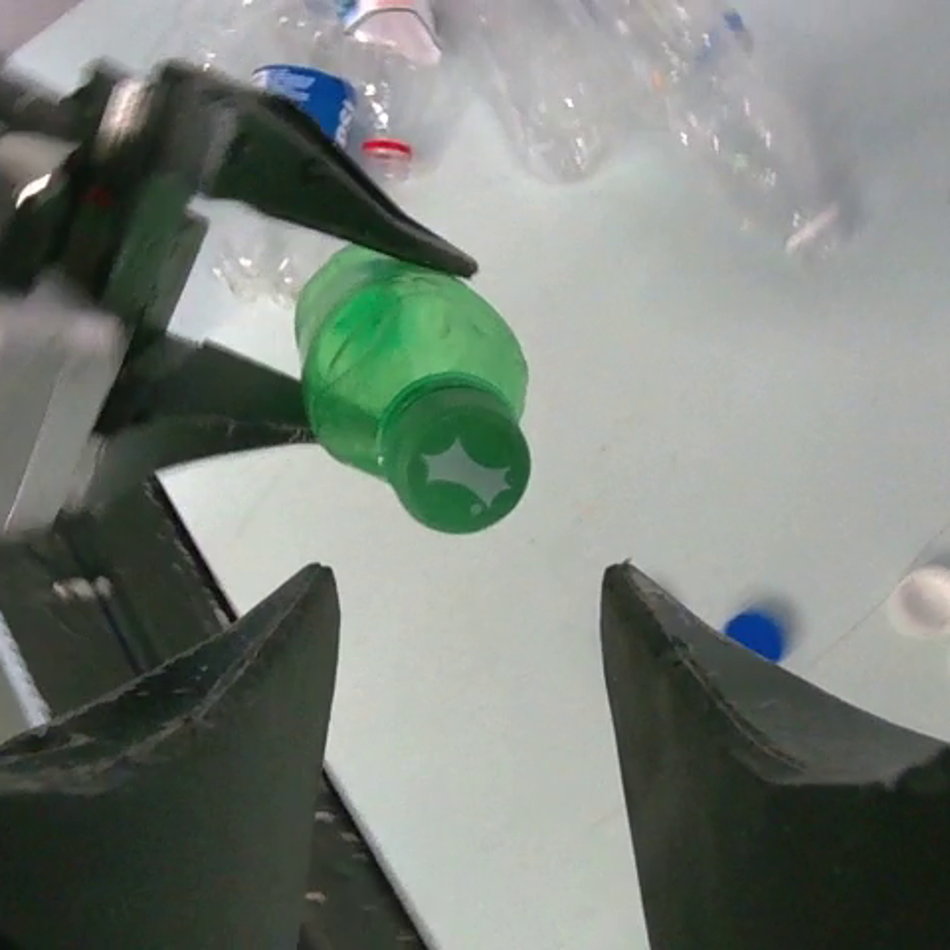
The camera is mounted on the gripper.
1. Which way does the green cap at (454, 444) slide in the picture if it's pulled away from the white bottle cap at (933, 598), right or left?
Left.
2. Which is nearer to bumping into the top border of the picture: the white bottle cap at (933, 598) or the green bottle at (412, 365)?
The green bottle.
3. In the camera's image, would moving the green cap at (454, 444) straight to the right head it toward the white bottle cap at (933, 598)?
Yes.
